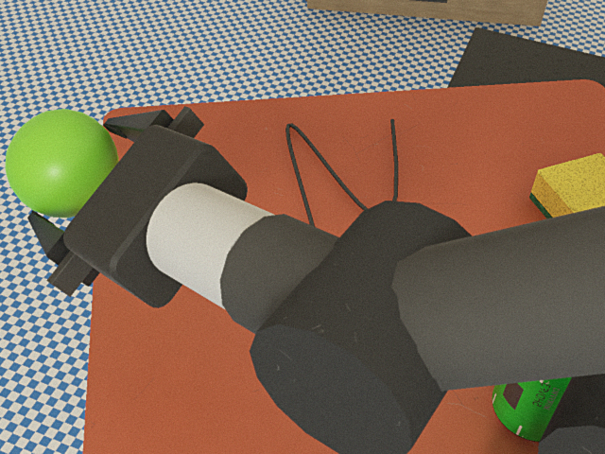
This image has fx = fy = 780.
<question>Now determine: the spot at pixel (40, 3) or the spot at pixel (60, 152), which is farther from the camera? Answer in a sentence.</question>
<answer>My answer is the spot at pixel (40, 3).</answer>
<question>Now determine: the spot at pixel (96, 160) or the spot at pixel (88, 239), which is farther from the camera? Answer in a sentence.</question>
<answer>My answer is the spot at pixel (96, 160).</answer>
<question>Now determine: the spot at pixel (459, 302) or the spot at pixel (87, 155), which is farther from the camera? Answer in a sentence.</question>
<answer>My answer is the spot at pixel (87, 155).</answer>
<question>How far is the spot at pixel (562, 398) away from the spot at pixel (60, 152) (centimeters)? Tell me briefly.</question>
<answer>roughly 30.7 centimeters</answer>
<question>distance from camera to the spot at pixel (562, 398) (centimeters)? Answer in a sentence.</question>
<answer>I'd estimate 33.0 centimeters.</answer>
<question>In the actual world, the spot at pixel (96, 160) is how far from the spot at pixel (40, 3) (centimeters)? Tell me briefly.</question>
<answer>Best guess: 221.4 centimeters.</answer>
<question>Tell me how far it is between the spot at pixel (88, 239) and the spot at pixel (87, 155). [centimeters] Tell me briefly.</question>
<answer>Approximately 8.2 centimeters.</answer>
